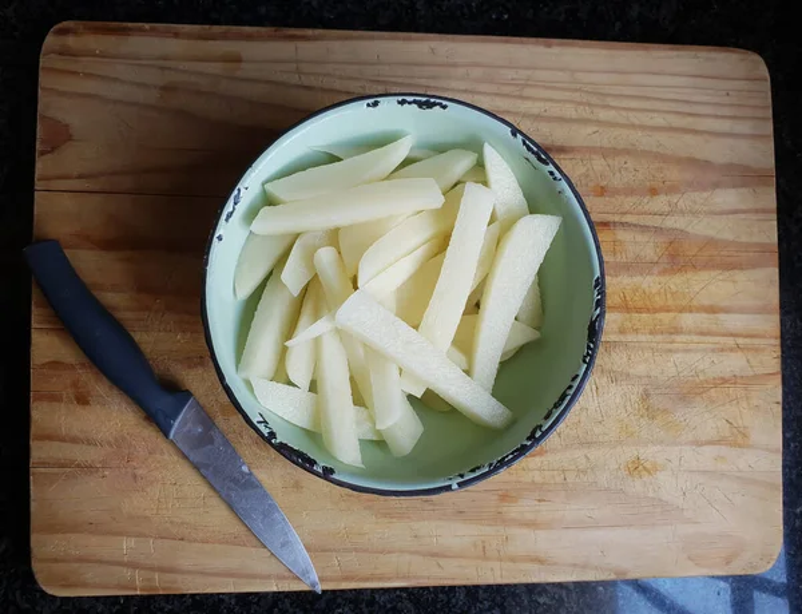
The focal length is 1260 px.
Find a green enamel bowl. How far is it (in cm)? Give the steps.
Location: (519, 375)
Opposite edges: (298, 126), (535, 447)
Size in the image = √((535 - 298)² + (447 - 126)²) = 399 px
True size ≈ 17.0 cm
Depth = focal length · true size / size in the image = 1260 · 17.0 / 399 = 53.7 cm
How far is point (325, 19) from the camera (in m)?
0.66
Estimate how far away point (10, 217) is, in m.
0.66
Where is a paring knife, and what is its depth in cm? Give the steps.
Location: (165, 407)
Opposite edges: (28, 249), (320, 589)
Size in the image = √((320 - 28)² + (589 - 249)²) = 448 px
True size ≈ 20.3 cm
Depth = focal length · true size / size in the image = 1260 · 20.3 / 448 = 57.1 cm
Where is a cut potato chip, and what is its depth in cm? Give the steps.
Location: (456, 272)
Opposite edges: (419, 395), (483, 186)
Size in the image = √((483 - 419)² + (395 - 186)²) = 219 px
True size ≈ 9.0 cm
Depth = focal length · true size / size in the image = 1260 · 9.0 / 219 = 51.8 cm
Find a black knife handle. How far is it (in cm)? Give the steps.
Location: (102, 336)
Opposite edges: (30, 246), (174, 424)
Size in the image = √((174 - 30)² + (424 - 246)²) = 229 px
True size ≈ 10.3 cm
Depth = focal length · true size / size in the image = 1260 · 10.3 / 229 = 56.7 cm
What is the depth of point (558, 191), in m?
0.54
